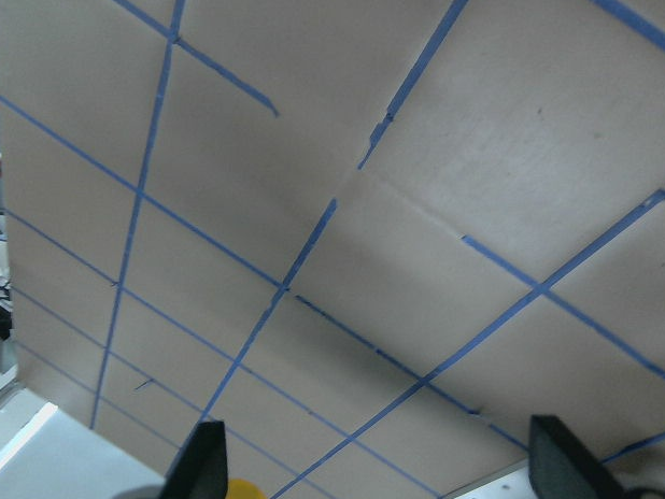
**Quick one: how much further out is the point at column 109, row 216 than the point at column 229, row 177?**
The depth of the point at column 109, row 216 exceeds that of the point at column 229, row 177 by 5.5 inches.

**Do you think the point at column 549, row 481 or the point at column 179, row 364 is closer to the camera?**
Between the point at column 179, row 364 and the point at column 549, row 481, the nearer to the camera turns out to be the point at column 549, row 481.

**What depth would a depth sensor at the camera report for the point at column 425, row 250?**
The camera sees the point at column 425, row 250 at a depth of 22.4 inches.

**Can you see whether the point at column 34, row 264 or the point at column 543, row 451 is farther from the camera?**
When the point at column 34, row 264 and the point at column 543, row 451 are compared by camera distance, the farther is the point at column 34, row 264.

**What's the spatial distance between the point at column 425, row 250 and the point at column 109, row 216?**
The 3D distance between the point at column 425, row 250 and the point at column 109, row 216 comes to 19.1 inches.

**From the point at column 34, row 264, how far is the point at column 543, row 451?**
The point at column 34, row 264 and the point at column 543, row 451 sit about 39.4 inches from each other.

